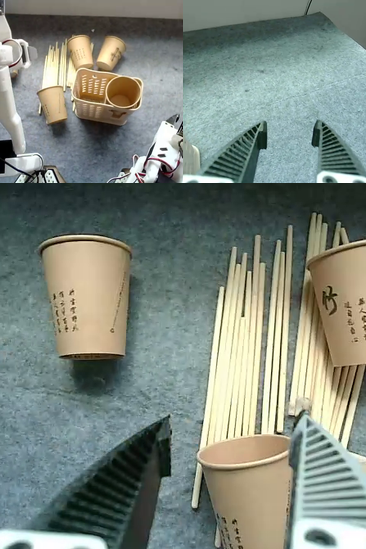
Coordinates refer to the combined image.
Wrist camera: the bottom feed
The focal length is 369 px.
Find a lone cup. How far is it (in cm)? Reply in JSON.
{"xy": [89, 294], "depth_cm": 28.3}
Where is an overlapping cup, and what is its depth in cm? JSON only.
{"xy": [359, 298], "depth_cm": 29.1}
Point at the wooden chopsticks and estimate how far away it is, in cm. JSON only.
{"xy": [244, 338], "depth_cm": 33.7}
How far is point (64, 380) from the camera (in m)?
0.328
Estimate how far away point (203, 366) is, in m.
0.332
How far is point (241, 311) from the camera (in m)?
0.341
